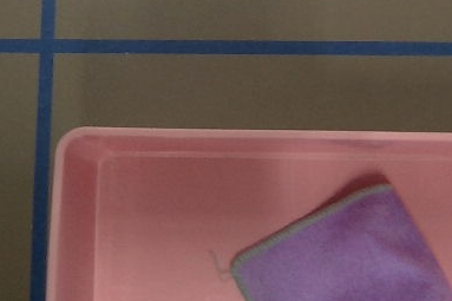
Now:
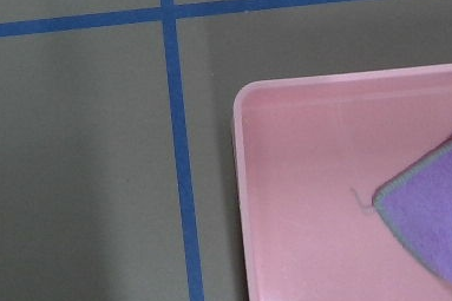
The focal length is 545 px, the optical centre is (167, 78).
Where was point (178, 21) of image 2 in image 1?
[57, 56]
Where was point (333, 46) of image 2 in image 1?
[210, 99]
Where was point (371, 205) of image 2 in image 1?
[228, 271]
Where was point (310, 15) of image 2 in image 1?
[192, 65]
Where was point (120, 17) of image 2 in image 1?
out of view
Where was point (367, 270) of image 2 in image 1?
out of view
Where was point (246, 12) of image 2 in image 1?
[126, 54]
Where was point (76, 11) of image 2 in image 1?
out of view
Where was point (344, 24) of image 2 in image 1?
[224, 78]
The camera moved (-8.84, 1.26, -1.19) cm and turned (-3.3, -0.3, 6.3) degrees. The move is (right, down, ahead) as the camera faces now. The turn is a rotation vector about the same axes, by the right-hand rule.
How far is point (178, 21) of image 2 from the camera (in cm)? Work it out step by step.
Match in image 1: (57, 56)
Lens distortion: small
Without the rotation = (57, 56) rotated by (3.3, 0.3, -6.3) degrees = (56, 37)
Shift in x = 56 − 178 = -122 px
Pixels from centre = 56 − 167 = -111 px
Depth = (focal length × move right − pixels from centre × move ahead) / shift = (545 × (-8.84) − (-111) × (-1.19)) / (-122) = (-4817.8 − 132.09) / (-122) = -4949.89 / (-122) = 40.6 cm
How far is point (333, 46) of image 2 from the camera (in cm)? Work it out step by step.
Match in image 1: (210, 99)
Lens distortion: small
Without the rotation = (210, 99) rotated by (3.3, 0.3, -6.3) degrees = (213, 63)
Shift in x = 213 − 333 = -120 px
Pixels from centre = 213 − 167 = 46 px
Depth = (focal length × move right − pixels from centre × move ahead) / shift = (545 × (-8.84) − 46 × (-1.19)) / (-120) = (-4817.8 − (-54.74)) / (-120) = -4763.06 / (-120) = 39.7 cm
